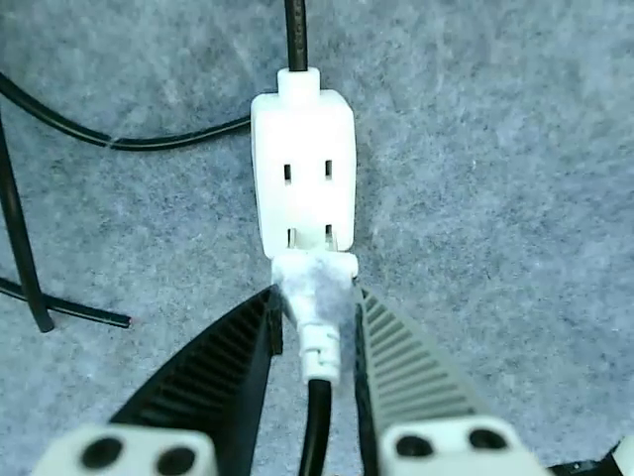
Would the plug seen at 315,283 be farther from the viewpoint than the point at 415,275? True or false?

false

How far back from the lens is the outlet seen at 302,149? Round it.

13 cm

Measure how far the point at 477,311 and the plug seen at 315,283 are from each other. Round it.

9 cm

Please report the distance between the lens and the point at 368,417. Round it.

9 cm

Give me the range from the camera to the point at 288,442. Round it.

23 cm

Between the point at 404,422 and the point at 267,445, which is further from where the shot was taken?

the point at 267,445

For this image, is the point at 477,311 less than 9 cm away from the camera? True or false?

false

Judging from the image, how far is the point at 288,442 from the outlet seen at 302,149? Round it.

17 cm

